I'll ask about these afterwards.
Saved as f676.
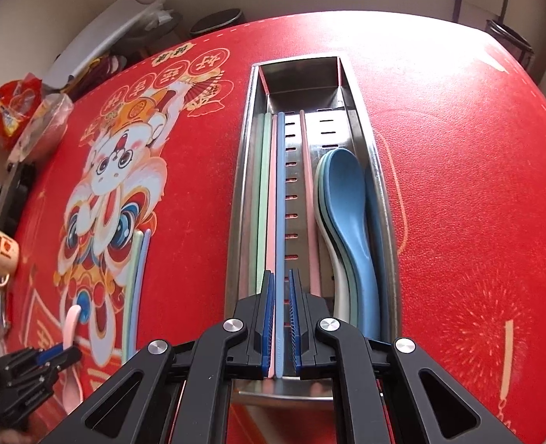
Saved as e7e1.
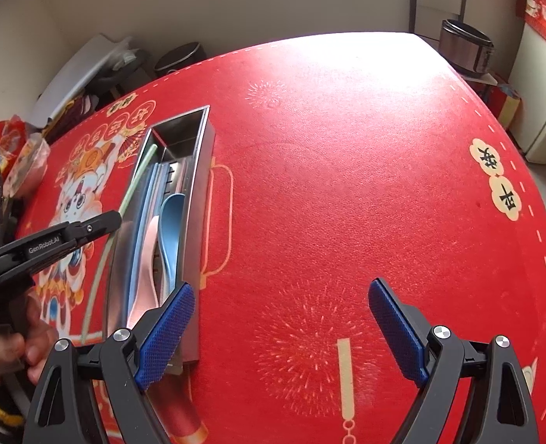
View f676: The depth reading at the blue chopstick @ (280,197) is 18.9 cm.
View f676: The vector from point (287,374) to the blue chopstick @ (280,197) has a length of 13.2 cm.
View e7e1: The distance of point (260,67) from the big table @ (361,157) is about 26.1 cm.
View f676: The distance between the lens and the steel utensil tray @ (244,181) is 15.8 cm.
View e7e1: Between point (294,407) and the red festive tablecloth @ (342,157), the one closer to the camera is point (294,407).
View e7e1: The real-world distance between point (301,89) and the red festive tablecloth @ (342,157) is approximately 13.9 cm.
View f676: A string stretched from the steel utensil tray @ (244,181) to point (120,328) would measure 18.4 cm.
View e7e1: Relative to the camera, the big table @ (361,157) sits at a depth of 23.2 cm.
